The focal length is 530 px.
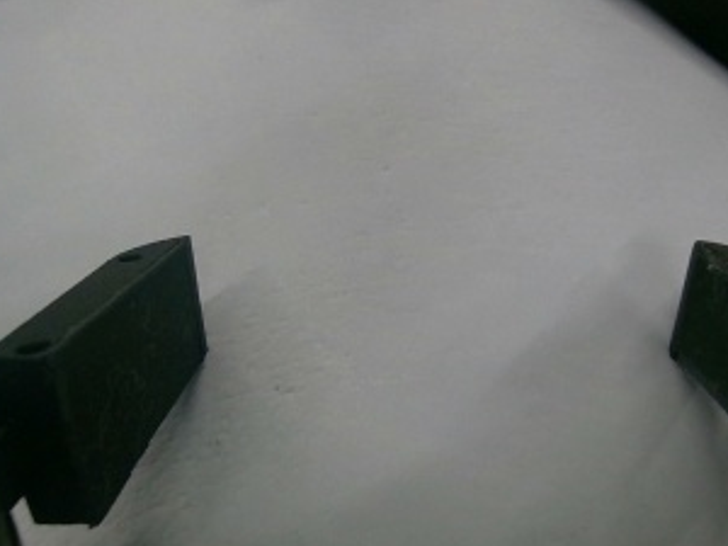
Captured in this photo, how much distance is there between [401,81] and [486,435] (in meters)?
0.085

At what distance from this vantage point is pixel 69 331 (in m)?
0.064

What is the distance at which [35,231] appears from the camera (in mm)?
114

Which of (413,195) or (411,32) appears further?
(411,32)

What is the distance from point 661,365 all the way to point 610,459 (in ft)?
0.070

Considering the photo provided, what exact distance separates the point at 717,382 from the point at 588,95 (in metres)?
0.077

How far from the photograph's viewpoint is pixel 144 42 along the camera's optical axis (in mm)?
137

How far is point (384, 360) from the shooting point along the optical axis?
9.9 cm

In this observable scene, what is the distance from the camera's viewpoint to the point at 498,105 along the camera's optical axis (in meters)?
0.124

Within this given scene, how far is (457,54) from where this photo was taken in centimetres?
13.1

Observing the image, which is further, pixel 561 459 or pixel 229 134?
pixel 229 134

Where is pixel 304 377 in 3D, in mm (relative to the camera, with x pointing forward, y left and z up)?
(98, 11, -19)

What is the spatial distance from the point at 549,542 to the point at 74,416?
0.239ft

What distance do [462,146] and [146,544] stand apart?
0.322ft

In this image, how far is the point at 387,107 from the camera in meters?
0.125

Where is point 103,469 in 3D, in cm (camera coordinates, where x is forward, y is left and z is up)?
(6.7, 3.2, -2.4)

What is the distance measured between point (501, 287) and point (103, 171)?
0.294ft

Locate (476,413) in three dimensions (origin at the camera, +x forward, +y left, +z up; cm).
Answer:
(9.4, -2.1, -2.5)

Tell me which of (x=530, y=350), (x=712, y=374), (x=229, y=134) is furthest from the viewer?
(x=229, y=134)

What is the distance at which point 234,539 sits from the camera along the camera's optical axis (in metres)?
0.087

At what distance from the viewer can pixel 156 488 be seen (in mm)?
91

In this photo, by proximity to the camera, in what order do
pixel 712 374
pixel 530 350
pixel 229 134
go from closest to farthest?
pixel 712 374
pixel 530 350
pixel 229 134

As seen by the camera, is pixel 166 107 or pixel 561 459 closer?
pixel 561 459
